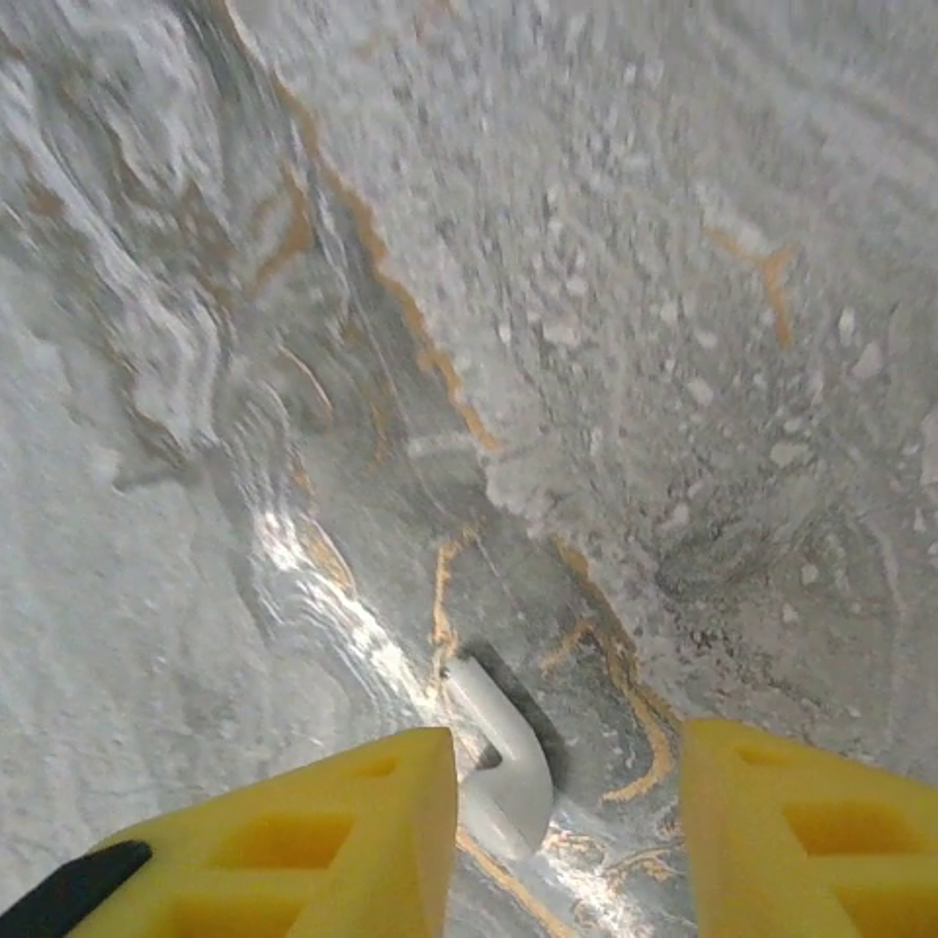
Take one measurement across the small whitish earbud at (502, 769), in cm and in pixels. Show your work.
Physical span: about 2.9 cm
Edges: (493, 680), (513, 859)
Span in pixels = sqrt((513 - 493)^2 + (859 - 680)^2) = 180 px
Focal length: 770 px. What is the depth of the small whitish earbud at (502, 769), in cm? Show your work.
Distance = focal length * physical span / span in pixels = 770 * 2.9 / 180 = 12.4 cm
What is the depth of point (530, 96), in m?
0.12
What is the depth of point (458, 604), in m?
0.13
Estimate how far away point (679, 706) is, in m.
0.12
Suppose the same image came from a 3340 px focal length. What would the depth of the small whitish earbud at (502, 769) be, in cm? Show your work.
Distance = focal length * physical span / span in pixels = 3340 * 2.9 / 180 = 53.8 cm
